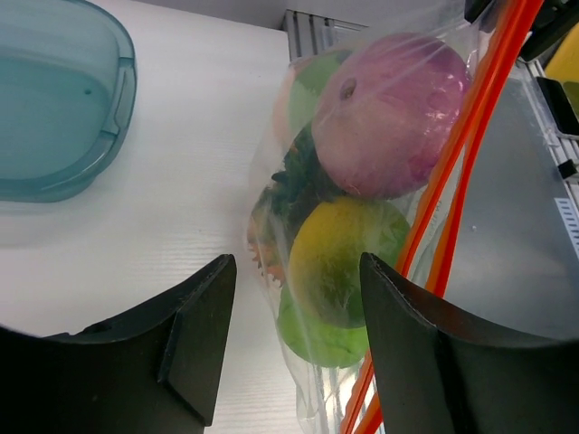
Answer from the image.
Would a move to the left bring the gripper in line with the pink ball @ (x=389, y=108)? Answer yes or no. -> no
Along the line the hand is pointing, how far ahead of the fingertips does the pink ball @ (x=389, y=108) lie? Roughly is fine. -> 5 cm
